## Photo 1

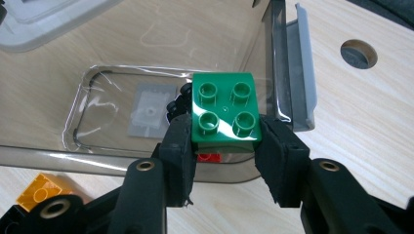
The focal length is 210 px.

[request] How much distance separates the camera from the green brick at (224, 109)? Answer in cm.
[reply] The green brick at (224, 109) sits about 9.8cm away.
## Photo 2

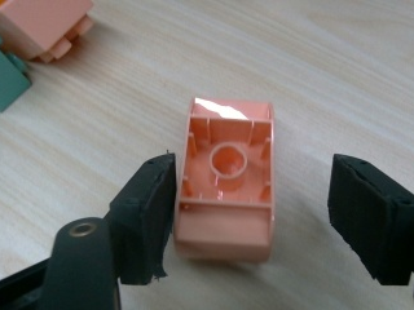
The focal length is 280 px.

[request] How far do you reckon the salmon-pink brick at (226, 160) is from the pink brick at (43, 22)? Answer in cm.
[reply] It comes to 9.5cm.
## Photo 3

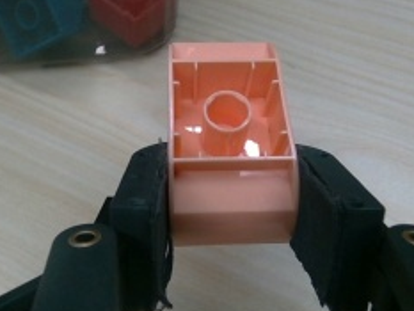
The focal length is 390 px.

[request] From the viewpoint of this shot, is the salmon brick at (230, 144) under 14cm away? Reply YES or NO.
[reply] YES
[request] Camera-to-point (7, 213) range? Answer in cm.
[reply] About 16.0cm from the camera.
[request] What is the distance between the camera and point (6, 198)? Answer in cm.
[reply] It's about 16.3cm away.
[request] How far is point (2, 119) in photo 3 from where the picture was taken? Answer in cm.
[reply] The camera is 18.3cm from point (2, 119) in photo 3.
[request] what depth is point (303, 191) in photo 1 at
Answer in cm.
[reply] 7.3cm or so.
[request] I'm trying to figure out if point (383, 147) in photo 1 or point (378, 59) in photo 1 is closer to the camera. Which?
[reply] point (383, 147) in photo 1
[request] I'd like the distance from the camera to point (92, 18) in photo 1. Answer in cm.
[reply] Somewhere near 31.2cm.
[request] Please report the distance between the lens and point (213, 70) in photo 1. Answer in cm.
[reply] Approximately 28.1cm.
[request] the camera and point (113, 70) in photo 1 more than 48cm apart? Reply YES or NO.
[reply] NO
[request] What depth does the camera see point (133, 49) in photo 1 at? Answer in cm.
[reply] The camera is 29.2cm from point (133, 49) in photo 1.
